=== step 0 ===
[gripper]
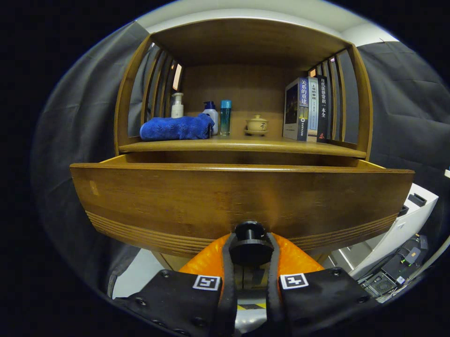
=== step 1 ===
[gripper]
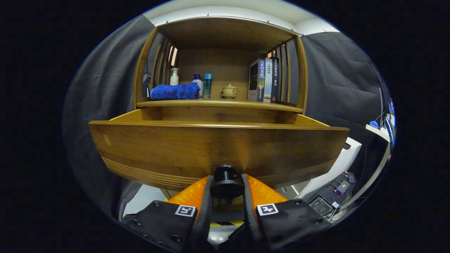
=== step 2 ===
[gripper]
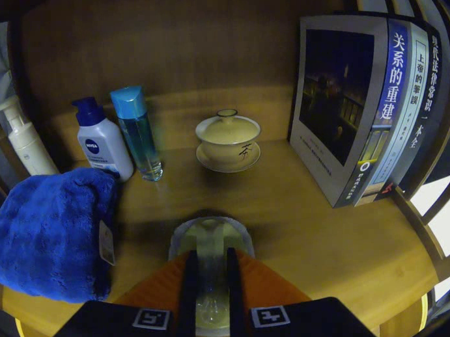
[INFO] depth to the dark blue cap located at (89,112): 20.6 cm
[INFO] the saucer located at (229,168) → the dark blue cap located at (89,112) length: 20.0 cm
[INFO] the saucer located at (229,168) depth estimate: 28.2 cm
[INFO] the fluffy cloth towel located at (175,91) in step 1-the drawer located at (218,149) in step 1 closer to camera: the drawer
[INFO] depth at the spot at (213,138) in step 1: 13.3 cm
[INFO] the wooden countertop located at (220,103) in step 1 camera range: 29.2 cm
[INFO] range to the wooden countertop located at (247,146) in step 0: 24.6 cm
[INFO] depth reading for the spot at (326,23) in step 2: 15.0 cm
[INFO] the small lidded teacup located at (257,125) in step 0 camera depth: 49.6 cm
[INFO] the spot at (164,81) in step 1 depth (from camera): 46.0 cm
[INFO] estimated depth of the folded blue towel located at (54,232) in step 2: 12.9 cm
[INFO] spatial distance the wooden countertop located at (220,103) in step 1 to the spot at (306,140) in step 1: 22.8 cm
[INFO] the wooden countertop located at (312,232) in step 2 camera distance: 19.7 cm
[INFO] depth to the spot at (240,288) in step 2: 8.8 cm
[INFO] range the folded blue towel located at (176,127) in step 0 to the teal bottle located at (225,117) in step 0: 25.4 cm
